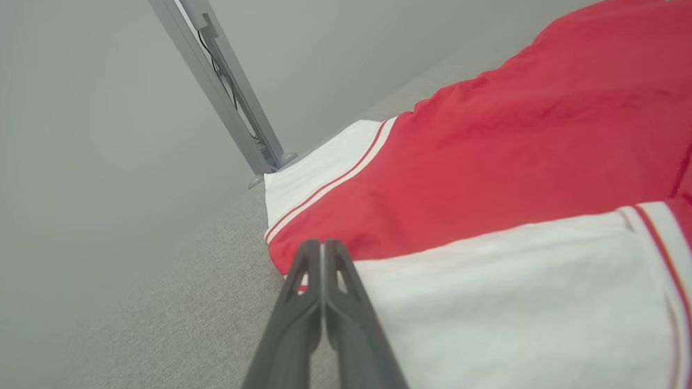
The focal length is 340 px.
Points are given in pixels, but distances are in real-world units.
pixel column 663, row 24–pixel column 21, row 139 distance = 664 millimeters.
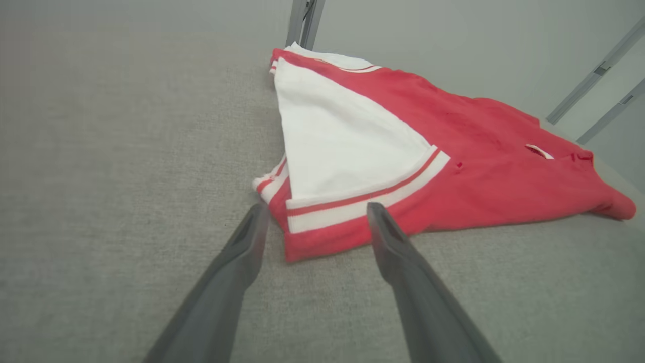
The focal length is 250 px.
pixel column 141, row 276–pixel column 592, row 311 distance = 281 millimeters.
